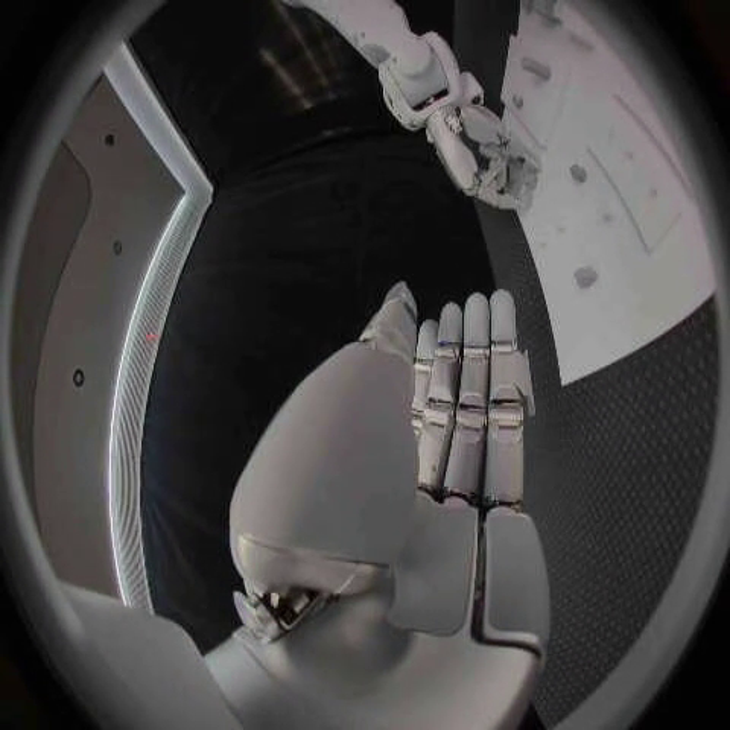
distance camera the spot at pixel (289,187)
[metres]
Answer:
1.105 m
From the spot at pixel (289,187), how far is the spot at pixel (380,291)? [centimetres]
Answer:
94.9 cm
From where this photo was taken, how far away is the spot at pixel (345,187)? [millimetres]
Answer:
1006 mm
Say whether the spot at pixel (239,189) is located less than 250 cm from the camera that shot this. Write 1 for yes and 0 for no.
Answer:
1
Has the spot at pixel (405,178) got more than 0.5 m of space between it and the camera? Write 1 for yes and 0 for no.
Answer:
1
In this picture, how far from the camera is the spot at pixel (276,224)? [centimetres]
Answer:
101.6 cm
